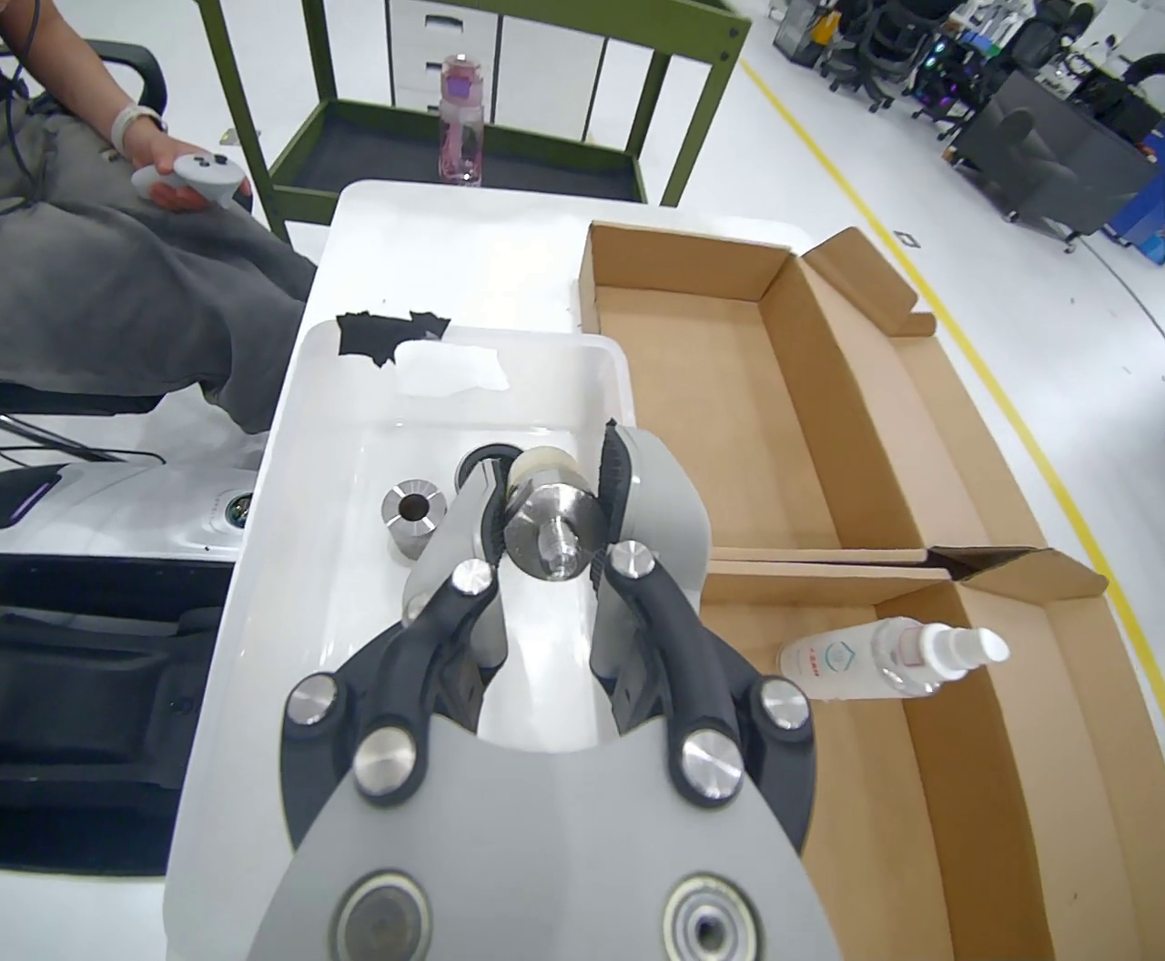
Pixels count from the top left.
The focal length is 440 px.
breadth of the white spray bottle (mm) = 41
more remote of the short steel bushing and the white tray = short steel bushing
